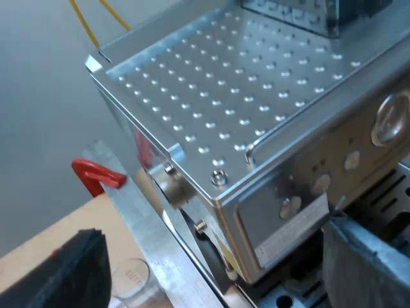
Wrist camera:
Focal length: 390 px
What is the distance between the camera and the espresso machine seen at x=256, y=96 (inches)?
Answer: 11.3
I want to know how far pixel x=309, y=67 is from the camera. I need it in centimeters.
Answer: 29.5
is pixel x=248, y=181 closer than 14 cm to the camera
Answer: no
